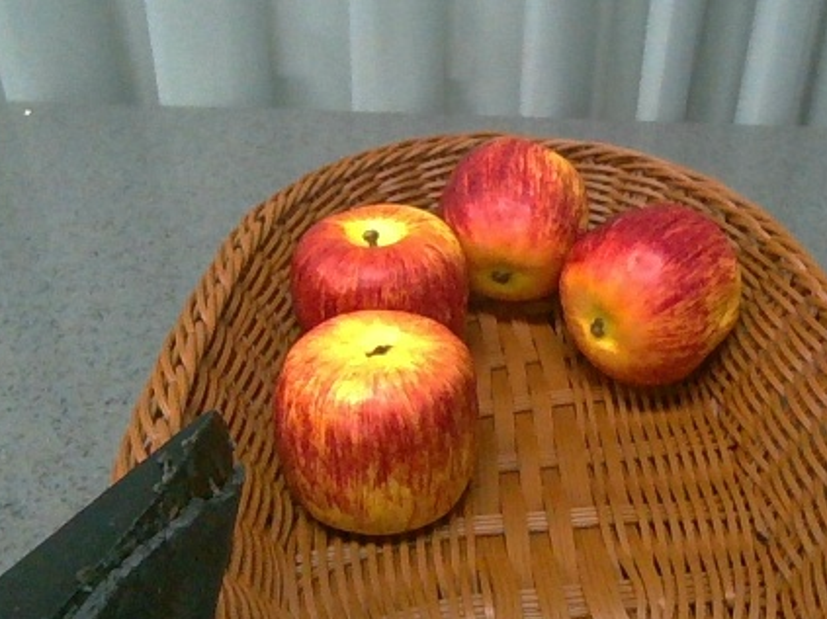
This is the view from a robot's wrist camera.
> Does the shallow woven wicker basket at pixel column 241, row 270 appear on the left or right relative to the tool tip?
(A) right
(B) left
B
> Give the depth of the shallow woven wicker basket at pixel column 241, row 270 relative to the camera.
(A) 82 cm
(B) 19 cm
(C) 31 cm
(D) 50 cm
C
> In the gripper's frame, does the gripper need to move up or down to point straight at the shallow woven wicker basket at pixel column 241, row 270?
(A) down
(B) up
A
